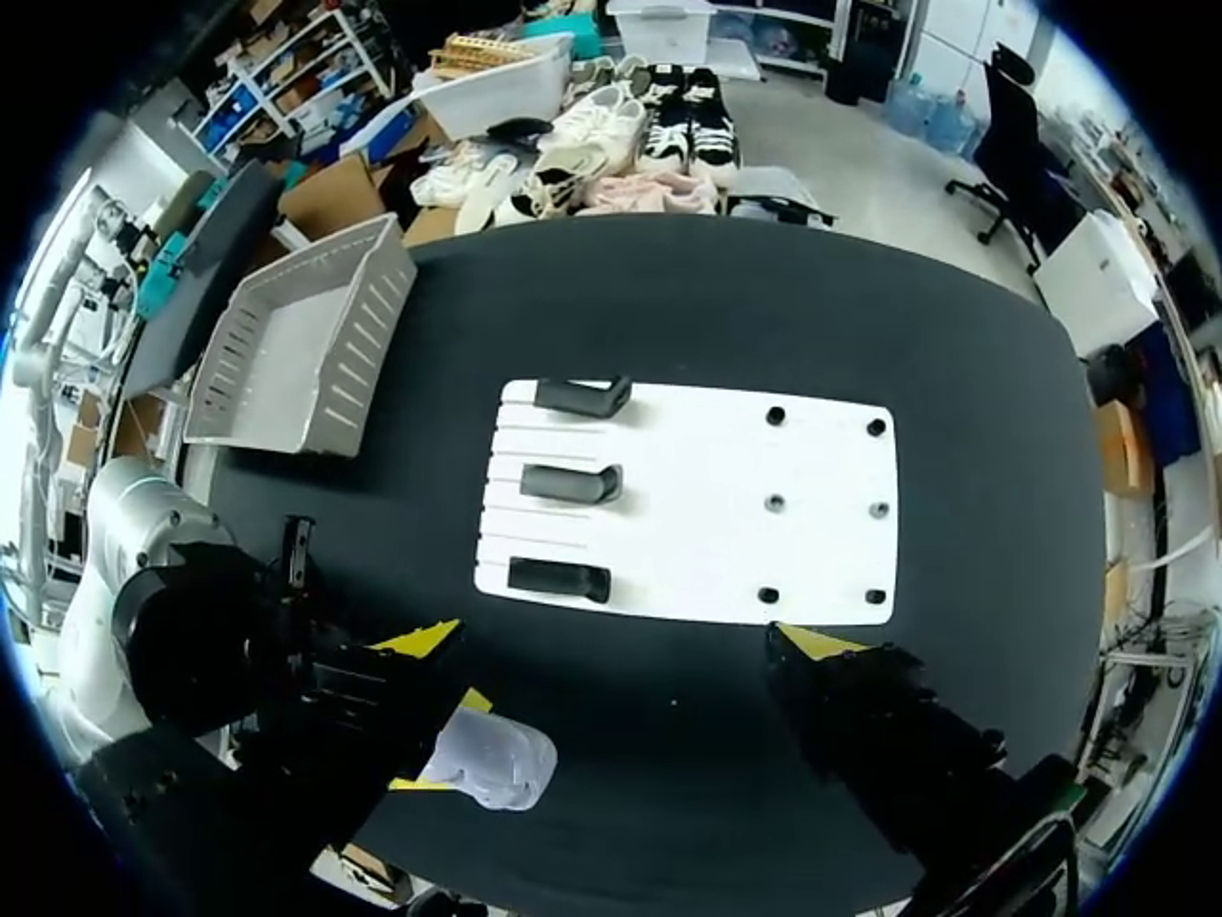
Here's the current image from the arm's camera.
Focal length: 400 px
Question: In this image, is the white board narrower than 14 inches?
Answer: Yes

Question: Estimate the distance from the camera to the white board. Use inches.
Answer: 10.3 inches

